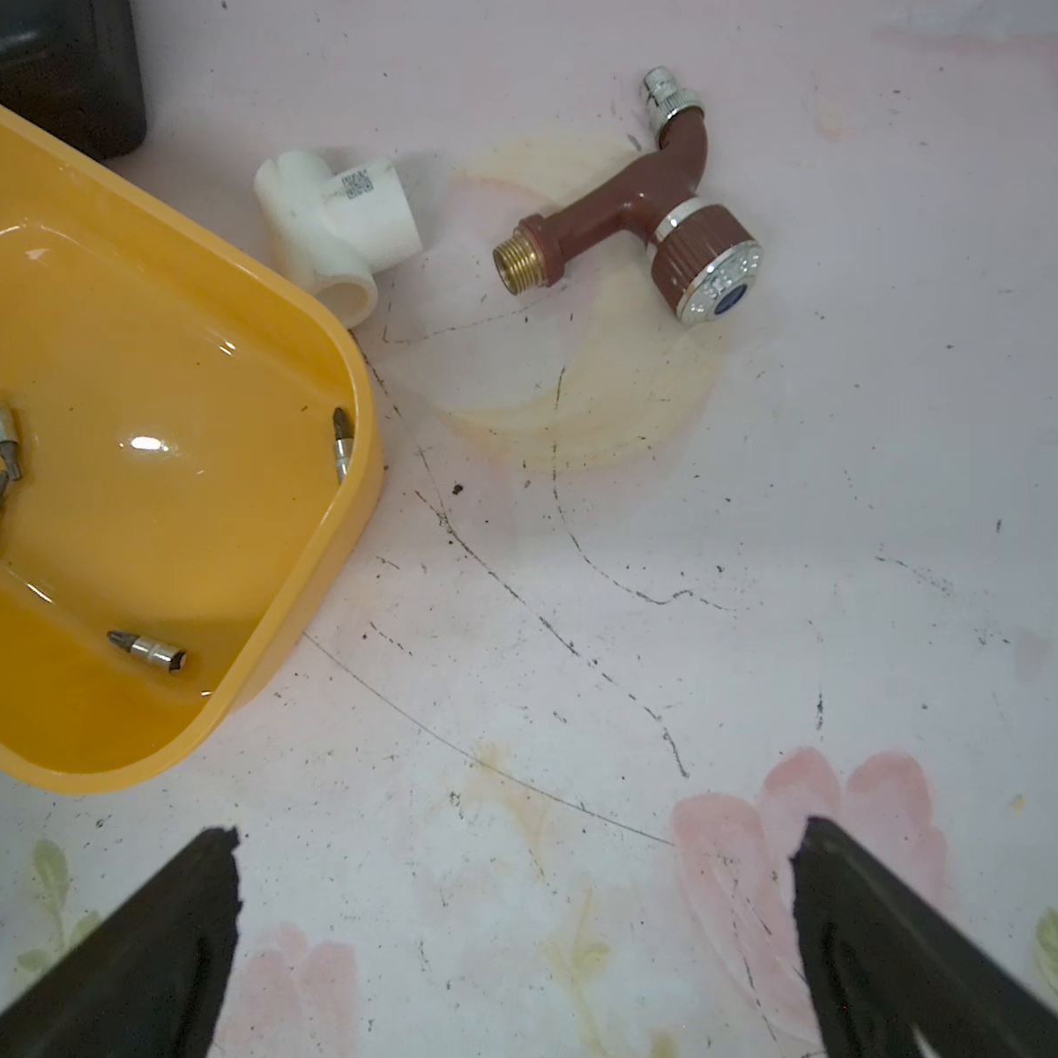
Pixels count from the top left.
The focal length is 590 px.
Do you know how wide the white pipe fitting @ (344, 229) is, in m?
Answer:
about 0.057 m
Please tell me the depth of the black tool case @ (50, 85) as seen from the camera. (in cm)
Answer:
about 23.6 cm
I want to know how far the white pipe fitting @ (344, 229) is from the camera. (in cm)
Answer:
about 23.4 cm
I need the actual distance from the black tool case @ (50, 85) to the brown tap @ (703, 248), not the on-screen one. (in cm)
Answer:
about 26.6 cm
